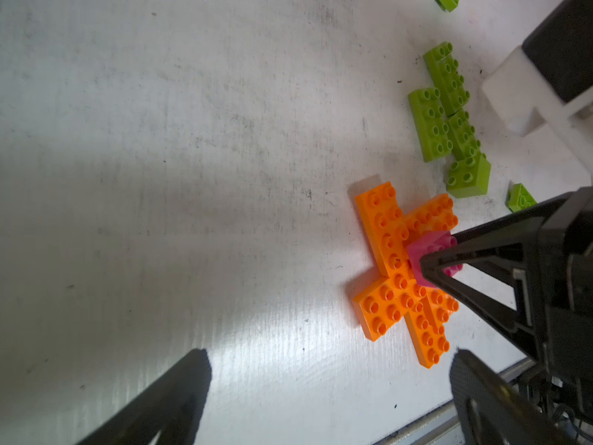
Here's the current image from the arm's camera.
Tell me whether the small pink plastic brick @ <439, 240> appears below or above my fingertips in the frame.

above

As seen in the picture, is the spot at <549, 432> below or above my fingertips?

below

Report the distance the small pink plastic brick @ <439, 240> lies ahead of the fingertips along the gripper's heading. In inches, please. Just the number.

3.8

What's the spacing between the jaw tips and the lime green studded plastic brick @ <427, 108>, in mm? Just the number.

220

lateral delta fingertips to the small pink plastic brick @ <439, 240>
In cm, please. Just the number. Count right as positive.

8.1

